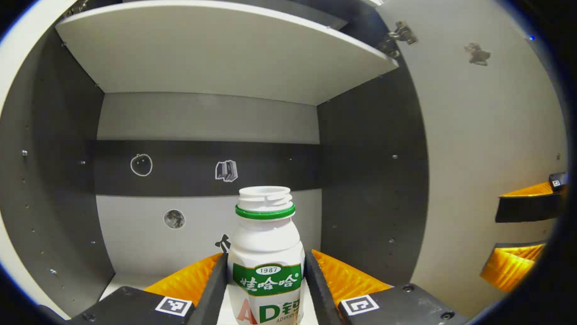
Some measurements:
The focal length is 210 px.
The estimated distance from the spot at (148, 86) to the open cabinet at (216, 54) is 6 inches.
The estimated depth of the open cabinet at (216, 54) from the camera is 9 inches.
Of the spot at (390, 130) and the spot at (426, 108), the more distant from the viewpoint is the spot at (390, 130).
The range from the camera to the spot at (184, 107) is 13 inches.
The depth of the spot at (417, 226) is 10 inches.
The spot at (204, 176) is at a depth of 14 inches.
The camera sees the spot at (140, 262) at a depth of 10 inches.
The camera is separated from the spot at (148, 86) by 11 inches.
